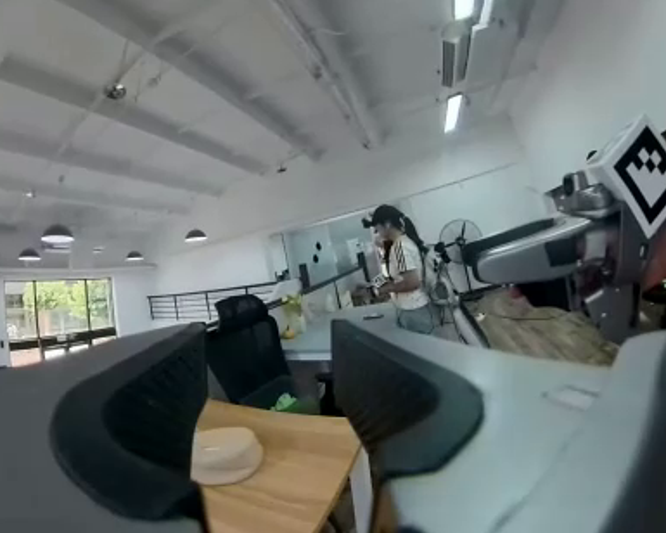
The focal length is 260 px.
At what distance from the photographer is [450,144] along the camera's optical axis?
15.792 ft

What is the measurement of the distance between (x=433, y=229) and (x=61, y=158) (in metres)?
6.894

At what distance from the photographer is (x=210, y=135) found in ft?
12.597

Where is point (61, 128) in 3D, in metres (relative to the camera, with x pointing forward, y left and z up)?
(2.160, 3.873, 1.793)

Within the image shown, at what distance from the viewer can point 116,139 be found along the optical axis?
2944mm

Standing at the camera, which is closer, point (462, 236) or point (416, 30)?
point (416, 30)

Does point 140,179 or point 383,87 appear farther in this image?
point 140,179

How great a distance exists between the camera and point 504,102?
4.055m

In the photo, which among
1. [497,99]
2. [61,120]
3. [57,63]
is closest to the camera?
[57,63]

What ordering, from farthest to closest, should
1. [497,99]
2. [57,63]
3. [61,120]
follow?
[497,99] > [61,120] > [57,63]

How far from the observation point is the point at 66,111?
192.7 cm

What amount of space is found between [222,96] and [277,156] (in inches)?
109.37

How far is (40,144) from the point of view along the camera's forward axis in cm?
220.6

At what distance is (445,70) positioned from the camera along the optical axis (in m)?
2.247

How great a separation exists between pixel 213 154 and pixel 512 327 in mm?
5393

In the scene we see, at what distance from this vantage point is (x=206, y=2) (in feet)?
4.484

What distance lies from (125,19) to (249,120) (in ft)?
8.327

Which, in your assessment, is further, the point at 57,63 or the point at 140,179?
the point at 140,179

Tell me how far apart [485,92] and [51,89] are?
6.365 meters

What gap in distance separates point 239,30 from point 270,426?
309.5cm

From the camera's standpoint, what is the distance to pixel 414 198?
513.8cm

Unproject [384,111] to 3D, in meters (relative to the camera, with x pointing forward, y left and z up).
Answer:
(4.098, -1.007, 2.642)

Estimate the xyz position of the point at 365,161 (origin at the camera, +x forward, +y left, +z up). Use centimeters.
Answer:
(527.6, -74.9, 216.9)
